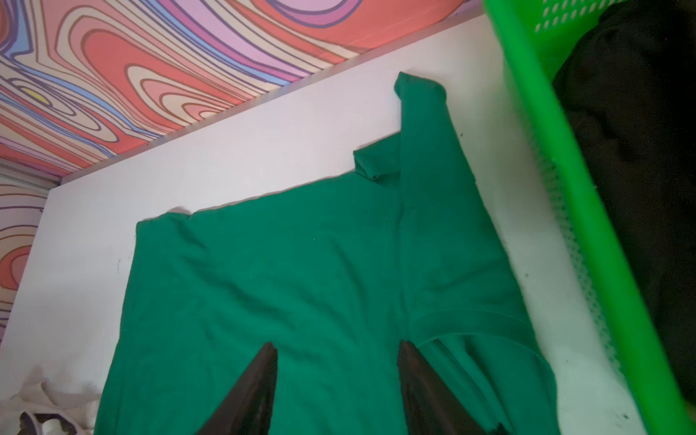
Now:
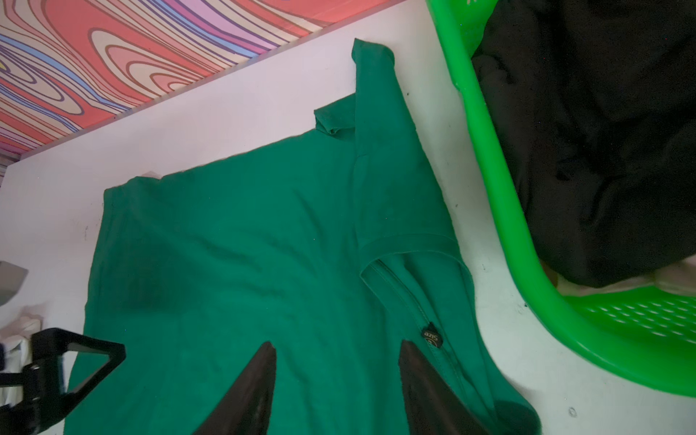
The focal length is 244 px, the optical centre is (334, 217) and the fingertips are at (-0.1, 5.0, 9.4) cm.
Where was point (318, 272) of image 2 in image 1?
[361, 340]
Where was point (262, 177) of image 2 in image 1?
[296, 222]
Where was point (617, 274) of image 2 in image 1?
out of view
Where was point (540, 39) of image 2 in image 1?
[657, 93]
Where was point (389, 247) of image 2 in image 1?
[447, 324]
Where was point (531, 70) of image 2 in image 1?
[653, 138]
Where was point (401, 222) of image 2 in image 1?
[460, 294]
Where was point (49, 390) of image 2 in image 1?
out of view
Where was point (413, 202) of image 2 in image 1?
[475, 272]
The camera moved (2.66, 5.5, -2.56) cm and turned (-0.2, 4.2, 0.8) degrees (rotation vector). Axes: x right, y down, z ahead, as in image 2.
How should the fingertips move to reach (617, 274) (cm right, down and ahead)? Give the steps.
Match in image 1: out of view, so can't triangulate
Estimated depth ~ 16.8 cm
Right of the camera ~ 19.5 cm
Down from the camera ~ 3.7 cm
From the fingertips = (right, down, depth) - fingertips = (19.5, 3.7, 16.8) - (-0.1, 5.0, 9.4) = (19.6, -1.3, 7.4) cm
Between the fingers? no
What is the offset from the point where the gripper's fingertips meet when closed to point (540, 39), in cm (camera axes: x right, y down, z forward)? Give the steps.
Match in image 1: (657, 93)
Lens distortion: small
Corrected for the turn = (657, 93) rotated by (0.2, -4.2, -0.8) degrees = (611, 99)
Parallax in x = 611 - 540 = 71 px
Pixels from centre = 611 - 334 = 277 px
Depth = (focal length * move right - pixels from centre * move ahead) / parallax = (244 * 2.66 - 277 * (-2.56)) / 71 = (649.04 - (-709.12)) / 71 = 1358.16 / 71 = 19.1 cm
Right of the camera ~ 16.2 cm
Down from the camera ~ -13.0 cm
From the fingertips = (right, down, depth) - fingertips = (16.2, -13.0, 19.1) - (-0.1, 5.0, 9.4) = (16.3, -18.0, 9.7) cm
Between the fingers? no
